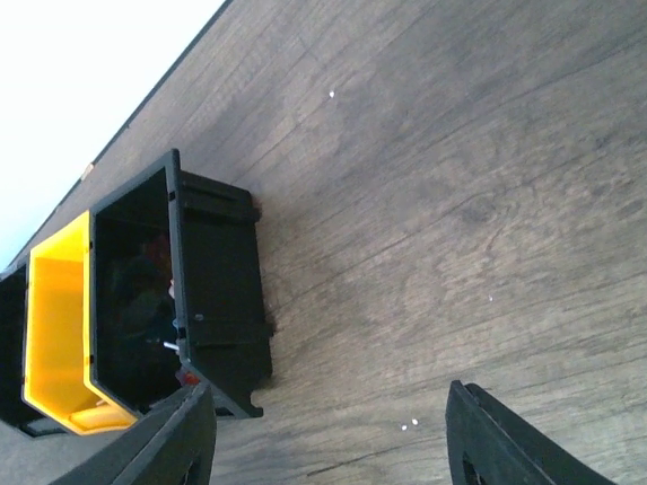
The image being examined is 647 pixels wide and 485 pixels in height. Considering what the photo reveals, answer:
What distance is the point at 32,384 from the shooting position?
390 millimetres

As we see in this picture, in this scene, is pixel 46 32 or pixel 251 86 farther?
pixel 46 32

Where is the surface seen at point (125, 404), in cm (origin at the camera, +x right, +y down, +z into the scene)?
(-14.9, 12.2, 32.7)

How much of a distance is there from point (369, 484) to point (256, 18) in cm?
37.1

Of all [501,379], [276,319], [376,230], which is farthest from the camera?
[276,319]

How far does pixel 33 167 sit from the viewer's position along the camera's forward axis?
56.7 centimetres

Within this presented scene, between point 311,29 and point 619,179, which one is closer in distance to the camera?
point 619,179

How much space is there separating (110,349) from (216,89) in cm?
24.3

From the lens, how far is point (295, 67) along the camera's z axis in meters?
0.34

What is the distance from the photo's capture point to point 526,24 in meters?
0.24

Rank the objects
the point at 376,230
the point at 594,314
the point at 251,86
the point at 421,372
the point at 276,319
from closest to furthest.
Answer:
the point at 594,314, the point at 421,372, the point at 376,230, the point at 276,319, the point at 251,86

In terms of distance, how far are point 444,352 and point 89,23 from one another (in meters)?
0.44

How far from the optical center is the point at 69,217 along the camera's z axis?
1.887 ft

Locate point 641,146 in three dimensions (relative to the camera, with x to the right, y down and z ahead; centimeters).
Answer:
(14.3, -4.3, 19.7)

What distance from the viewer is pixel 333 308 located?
29.0cm

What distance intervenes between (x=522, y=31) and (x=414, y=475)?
9.85 inches

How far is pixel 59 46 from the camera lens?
437mm

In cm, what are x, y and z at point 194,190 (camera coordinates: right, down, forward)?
(-8.6, -3.5, 29.5)

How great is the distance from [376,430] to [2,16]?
1.544 feet

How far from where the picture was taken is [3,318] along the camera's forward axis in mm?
483

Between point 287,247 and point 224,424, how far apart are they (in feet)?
0.49

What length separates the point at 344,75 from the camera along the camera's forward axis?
313 mm

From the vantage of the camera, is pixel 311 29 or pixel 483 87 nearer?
pixel 483 87
